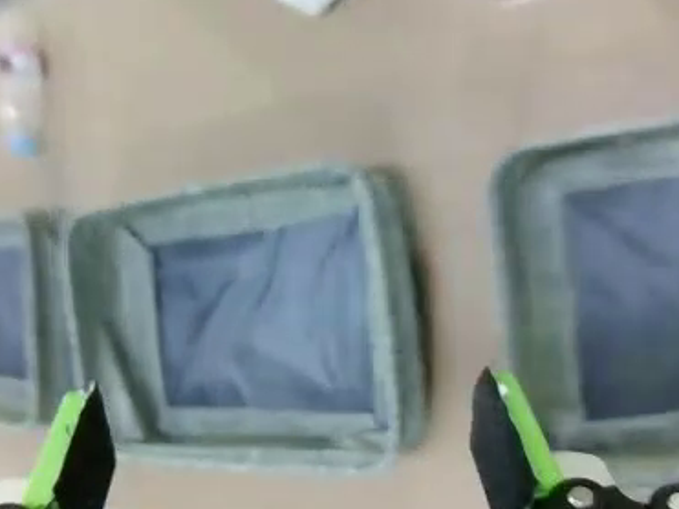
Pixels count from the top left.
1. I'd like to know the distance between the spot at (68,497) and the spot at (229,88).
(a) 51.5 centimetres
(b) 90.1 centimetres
(a)
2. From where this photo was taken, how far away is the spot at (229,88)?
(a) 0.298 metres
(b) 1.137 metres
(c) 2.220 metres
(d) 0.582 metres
(d)
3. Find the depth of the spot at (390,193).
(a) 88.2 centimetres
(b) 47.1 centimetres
(b)
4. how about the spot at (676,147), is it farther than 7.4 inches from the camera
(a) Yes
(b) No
(a)
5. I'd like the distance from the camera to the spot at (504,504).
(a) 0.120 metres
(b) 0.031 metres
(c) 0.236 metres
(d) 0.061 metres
(a)
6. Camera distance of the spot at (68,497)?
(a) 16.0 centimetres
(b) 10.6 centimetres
(b)
